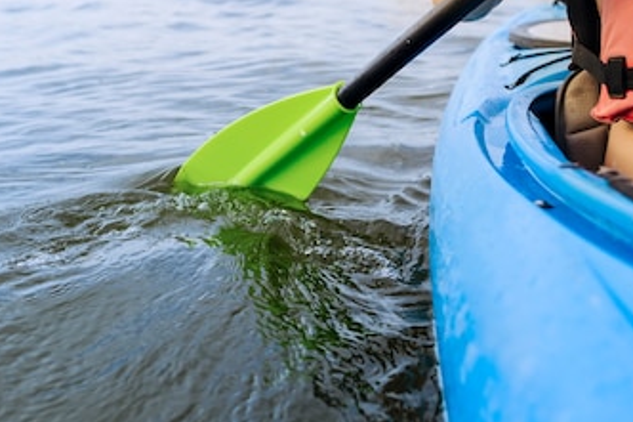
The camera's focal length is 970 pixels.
Query: depth from camera for the black paddle shaft at (x=441, y=20)
Roughly is fine. Write numbers in words.
Result: Seventy-five centimetres.
Query: How far does the green paddle blade lie from the point of view of this shot? Roughly is fine. Write numbers in words.
Result: One hundred three centimetres.
Query: Report the depth value at pixel (x=4, y=329). Roughly is fine. Write numbers in words.
Result: Seventy-five centimetres.
Query: Say the depth of pixel (x=54, y=352). Roughly is fine. Write numbers in words.
Result: Seventy-two centimetres.
Query: distance camera pixel (x=330, y=348)
Roughly is fine. Write numbers in words.
Result: Seventy-two centimetres.
Query: Find the real distance, not the image one, between the green paddle blade at (x=273, y=147) and the black paddle shaft at (x=441, y=20). Roughly is fine. Write numbers in words.
Result: Thirty-two centimetres.
Query: how far is pixel (x=54, y=352) from pixel (x=330, y=348) in real life
Roughly is fine. Write numbers in words.
Result: Twenty-one centimetres.
Query: How far from pixel (x=37, y=411) is pixel (x=4, y=329)? Roughly is fine. Write numbers in words.
Result: Twelve centimetres.
